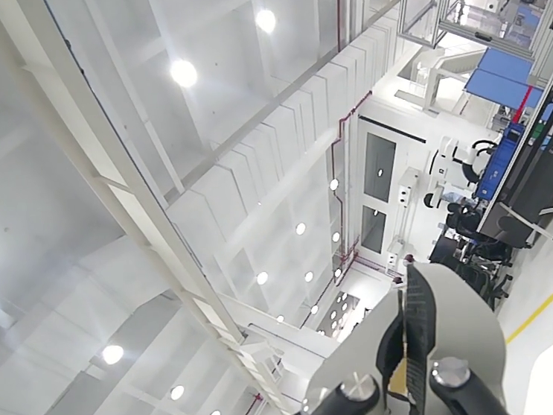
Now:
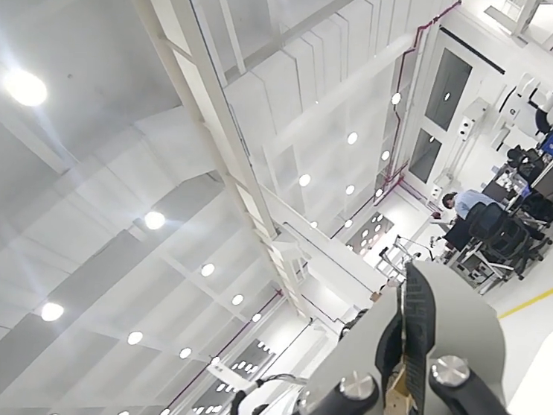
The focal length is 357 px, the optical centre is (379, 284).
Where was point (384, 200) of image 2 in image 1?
[344, 279]
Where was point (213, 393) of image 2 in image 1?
out of view
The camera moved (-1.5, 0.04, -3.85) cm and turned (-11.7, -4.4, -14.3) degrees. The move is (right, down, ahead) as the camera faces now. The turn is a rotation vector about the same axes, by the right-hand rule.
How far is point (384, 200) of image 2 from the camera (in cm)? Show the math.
Match in image 1: (344, 279)
Lens distortion: small
With the camera's turn undone = (344, 279) rotated by (11.7, 4.4, 14.3) degrees = (382, 200)
Parallax in x = 382 - 384 = -2 px, too small to triangulate
Depth by eye ≈ 788.4 cm
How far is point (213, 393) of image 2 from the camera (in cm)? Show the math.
Match in image 1: out of view, so can't triangulate
Depth by eye ≈ 703.9 cm
